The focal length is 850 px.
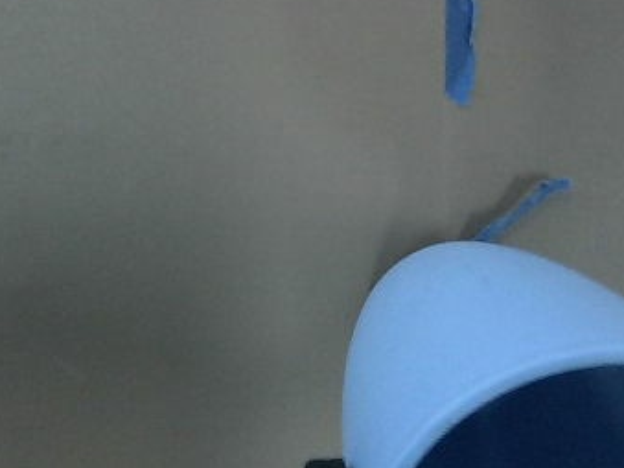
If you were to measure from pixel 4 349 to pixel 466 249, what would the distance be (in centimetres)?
13.0

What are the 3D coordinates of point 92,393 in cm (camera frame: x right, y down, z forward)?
(-6.2, 4.5, 24.2)

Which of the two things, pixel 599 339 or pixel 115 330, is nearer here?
pixel 599 339

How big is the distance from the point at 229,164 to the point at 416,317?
81 millimetres

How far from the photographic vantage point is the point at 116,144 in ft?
0.756

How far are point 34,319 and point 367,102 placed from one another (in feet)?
0.362

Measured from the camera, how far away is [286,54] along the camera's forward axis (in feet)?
0.754

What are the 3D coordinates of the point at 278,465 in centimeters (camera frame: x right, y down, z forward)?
(-1.0, 6.7, 25.0)

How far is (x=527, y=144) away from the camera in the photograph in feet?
0.786

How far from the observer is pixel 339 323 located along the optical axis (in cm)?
24.4

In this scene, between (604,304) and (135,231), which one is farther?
(135,231)

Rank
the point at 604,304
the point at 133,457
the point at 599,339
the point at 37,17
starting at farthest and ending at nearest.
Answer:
the point at 133,457
the point at 37,17
the point at 604,304
the point at 599,339

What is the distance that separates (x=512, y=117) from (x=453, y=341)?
0.102 metres

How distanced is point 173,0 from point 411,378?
12.6 centimetres

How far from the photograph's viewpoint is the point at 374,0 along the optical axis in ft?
0.752

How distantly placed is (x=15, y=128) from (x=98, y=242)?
0.038 meters

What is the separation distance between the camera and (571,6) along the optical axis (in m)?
0.234

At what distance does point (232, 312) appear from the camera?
0.241 m

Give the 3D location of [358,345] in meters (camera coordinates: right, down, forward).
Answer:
(0.011, 0.027, 0.208)

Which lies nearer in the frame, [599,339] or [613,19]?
[599,339]

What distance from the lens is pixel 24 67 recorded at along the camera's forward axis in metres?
0.225

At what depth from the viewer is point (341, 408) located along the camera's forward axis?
24.8cm

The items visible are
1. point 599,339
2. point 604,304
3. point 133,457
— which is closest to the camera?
point 599,339
